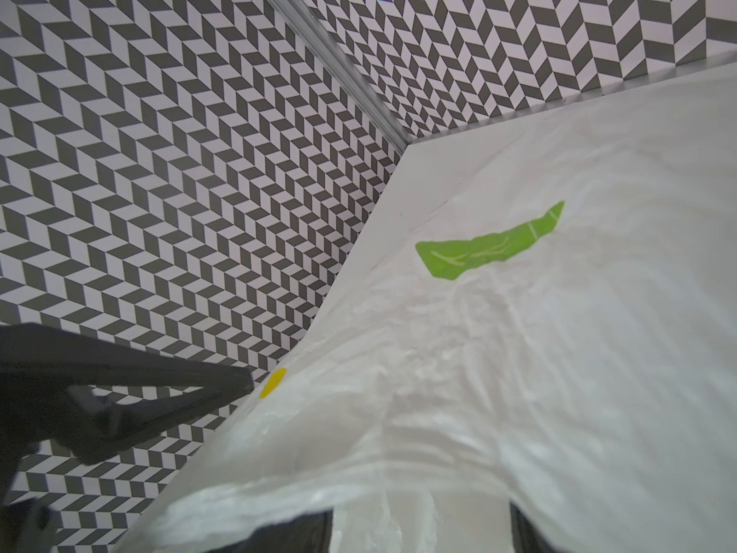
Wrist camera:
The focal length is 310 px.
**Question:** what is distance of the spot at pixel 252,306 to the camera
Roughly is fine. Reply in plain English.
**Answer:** 586 mm.

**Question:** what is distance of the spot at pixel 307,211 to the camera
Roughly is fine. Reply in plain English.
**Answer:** 609 mm.

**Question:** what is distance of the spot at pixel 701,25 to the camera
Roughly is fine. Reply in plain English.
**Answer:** 255 mm.

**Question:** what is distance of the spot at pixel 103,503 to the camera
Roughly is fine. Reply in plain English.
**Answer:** 508 mm.

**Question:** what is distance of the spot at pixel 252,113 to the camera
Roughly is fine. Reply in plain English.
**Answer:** 527 mm.

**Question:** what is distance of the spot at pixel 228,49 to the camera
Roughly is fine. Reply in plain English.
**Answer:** 488 mm.

